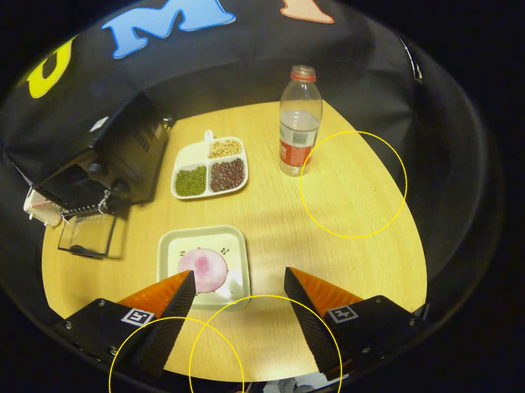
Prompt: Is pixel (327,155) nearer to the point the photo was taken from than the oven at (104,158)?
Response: nope

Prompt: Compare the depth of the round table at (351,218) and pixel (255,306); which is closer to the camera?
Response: pixel (255,306)

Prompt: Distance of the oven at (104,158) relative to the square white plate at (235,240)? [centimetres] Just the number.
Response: 25.9

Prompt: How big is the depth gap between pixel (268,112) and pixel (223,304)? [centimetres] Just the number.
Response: 24.1

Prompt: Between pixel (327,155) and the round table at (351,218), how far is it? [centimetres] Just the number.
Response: 16.0

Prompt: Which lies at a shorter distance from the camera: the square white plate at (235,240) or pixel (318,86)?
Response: square white plate at (235,240)

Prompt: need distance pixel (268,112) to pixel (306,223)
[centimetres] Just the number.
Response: 37.0

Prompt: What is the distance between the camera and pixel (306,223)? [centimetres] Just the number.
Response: 27.4

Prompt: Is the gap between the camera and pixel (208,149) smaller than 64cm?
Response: yep

